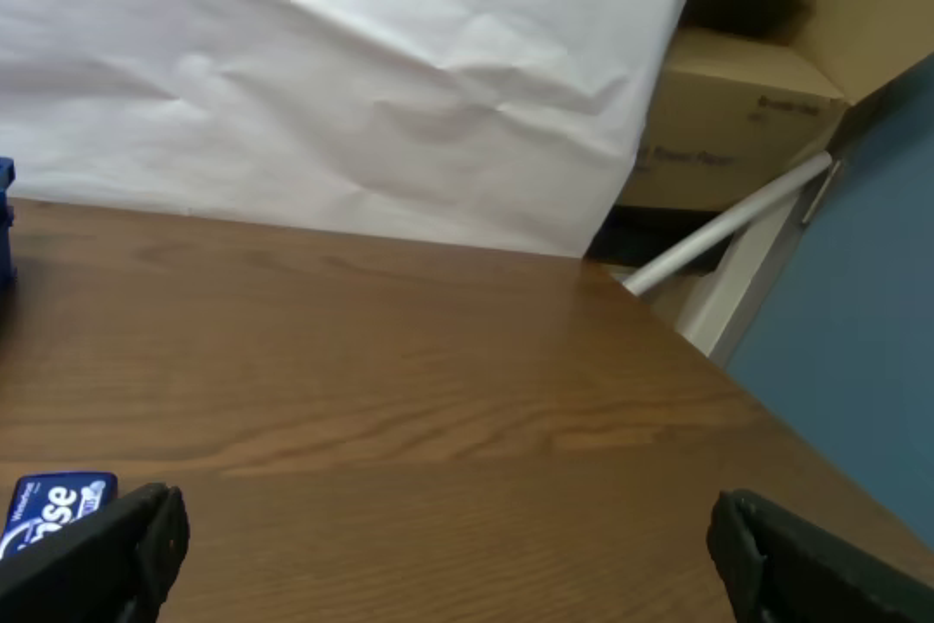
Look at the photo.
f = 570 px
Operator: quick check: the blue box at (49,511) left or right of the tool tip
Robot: I'm going with left.
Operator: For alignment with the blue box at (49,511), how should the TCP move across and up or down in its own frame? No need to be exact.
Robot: It's 7in left and 4in down.
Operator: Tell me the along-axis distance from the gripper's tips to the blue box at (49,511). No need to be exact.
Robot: Still 4in.
